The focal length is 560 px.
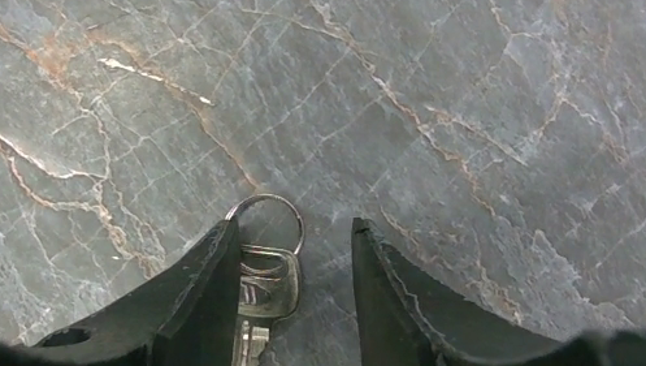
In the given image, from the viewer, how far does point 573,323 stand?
0.176 meters

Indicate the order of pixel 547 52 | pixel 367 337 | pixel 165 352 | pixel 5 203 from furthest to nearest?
1. pixel 547 52
2. pixel 5 203
3. pixel 367 337
4. pixel 165 352

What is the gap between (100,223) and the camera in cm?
15.4

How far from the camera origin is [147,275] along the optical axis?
0.156 meters

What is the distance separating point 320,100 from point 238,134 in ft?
0.085

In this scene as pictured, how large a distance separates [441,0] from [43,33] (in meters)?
0.116

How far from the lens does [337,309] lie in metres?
0.164

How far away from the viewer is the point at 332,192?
16.4 cm

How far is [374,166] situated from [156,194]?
6.3cm

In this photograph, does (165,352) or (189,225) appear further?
(189,225)

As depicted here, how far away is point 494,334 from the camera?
0.252 feet

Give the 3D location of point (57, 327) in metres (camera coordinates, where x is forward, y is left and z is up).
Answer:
(0.152, 0.073, -0.040)

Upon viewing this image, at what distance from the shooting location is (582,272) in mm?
176

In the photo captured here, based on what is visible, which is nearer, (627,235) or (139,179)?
(139,179)

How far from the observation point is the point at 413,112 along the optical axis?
0.168m

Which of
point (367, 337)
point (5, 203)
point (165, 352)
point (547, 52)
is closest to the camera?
point (165, 352)

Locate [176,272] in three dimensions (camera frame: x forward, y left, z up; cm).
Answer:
(10.4, 2.7, -1.7)

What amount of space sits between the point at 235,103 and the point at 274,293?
5.5cm

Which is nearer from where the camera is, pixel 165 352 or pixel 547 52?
pixel 165 352

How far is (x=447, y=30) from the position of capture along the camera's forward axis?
0.558 ft

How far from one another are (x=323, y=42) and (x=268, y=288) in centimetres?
7.3

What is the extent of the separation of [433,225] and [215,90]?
75mm

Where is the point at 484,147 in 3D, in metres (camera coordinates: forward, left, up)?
(0.172, -0.049, 0.011)
